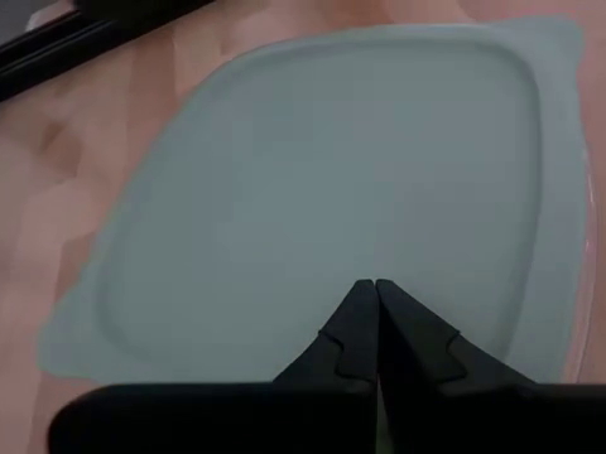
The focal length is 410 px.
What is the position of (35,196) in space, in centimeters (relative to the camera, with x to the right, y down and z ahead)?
(-20.0, -2.3, 32.3)

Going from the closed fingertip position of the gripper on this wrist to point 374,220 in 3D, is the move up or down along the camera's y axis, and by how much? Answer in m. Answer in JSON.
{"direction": "up", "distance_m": 0.022}

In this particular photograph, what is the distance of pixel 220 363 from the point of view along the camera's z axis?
0.573 feet

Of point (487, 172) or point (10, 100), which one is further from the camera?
point (10, 100)

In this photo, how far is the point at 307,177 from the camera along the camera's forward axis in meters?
0.209

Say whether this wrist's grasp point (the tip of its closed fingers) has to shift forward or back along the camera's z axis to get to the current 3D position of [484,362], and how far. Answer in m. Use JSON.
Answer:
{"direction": "back", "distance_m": 0.047}

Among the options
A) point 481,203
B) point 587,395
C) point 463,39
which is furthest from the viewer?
point 463,39

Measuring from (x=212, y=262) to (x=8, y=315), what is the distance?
0.154 meters

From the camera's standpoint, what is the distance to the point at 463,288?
0.151 m

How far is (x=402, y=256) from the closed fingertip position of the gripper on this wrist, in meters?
0.064

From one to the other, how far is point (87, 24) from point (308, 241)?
376 millimetres

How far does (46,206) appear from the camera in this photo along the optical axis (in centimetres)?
31.1

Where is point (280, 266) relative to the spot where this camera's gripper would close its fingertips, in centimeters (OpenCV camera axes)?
(-2.9, -0.1, 8.1)

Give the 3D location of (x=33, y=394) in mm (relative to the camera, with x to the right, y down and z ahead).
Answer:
(-142, 89, 227)

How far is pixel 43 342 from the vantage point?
24.3 centimetres

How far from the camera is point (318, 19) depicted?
1.024 feet

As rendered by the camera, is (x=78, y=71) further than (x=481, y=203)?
Yes

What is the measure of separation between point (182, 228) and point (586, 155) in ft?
0.673

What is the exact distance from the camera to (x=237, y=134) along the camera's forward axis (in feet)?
0.808

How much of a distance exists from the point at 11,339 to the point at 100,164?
0.130 metres

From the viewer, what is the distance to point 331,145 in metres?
0.213

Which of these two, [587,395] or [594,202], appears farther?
[594,202]

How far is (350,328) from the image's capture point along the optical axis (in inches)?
2.96

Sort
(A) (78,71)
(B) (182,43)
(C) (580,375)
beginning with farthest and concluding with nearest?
(A) (78,71)
(B) (182,43)
(C) (580,375)

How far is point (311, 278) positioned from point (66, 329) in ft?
0.493

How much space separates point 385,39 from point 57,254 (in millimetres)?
247

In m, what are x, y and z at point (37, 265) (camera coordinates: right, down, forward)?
(-0.173, 0.025, 0.281)
